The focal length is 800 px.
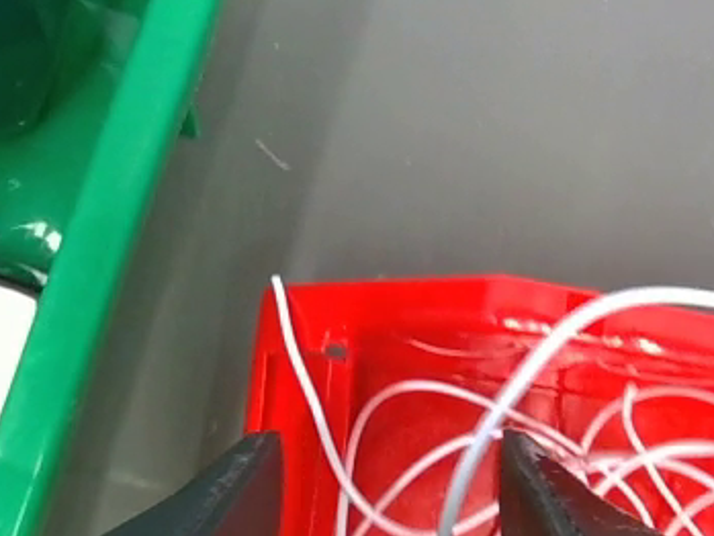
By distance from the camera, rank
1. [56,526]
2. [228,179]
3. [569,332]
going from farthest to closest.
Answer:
[228,179]
[56,526]
[569,332]

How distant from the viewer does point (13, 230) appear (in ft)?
0.66

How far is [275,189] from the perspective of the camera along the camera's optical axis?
21.5cm

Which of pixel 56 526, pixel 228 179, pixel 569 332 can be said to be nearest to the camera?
pixel 569 332

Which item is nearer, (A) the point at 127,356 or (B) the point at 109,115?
(B) the point at 109,115

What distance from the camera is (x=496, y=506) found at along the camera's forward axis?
0.20m

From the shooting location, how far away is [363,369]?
19.4 centimetres

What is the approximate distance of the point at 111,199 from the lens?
14.7cm

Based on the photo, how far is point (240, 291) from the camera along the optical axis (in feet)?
0.68

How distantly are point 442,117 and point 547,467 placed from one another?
127 mm

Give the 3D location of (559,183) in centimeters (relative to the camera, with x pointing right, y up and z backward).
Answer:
(5.7, 2.3, -22.5)

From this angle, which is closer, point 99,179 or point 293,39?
point 99,179

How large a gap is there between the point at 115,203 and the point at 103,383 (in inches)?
2.76

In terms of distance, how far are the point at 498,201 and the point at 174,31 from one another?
0.10 metres

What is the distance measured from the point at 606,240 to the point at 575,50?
2.18 inches

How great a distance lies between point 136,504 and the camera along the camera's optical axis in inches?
7.73

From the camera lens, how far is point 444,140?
0.731ft

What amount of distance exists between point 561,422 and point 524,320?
0.251 ft

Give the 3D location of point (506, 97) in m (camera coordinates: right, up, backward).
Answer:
(0.042, 0.047, -0.227)

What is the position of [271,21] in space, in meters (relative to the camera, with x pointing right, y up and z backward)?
(-0.023, 0.066, -0.223)

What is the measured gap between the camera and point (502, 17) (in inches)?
9.11

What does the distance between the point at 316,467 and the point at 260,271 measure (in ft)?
0.21

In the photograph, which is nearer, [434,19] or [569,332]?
[569,332]
